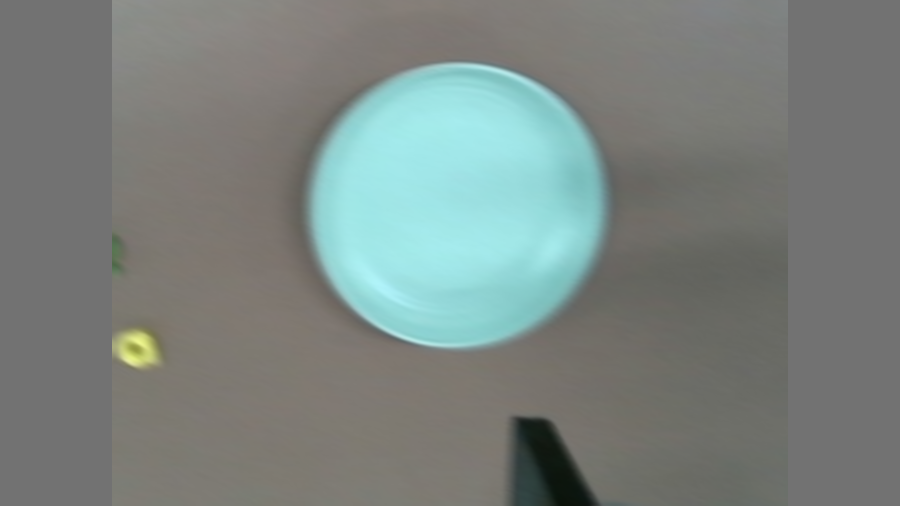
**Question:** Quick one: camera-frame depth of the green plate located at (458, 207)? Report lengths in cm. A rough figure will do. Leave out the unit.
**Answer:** 52

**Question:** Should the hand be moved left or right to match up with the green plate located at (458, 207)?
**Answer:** right

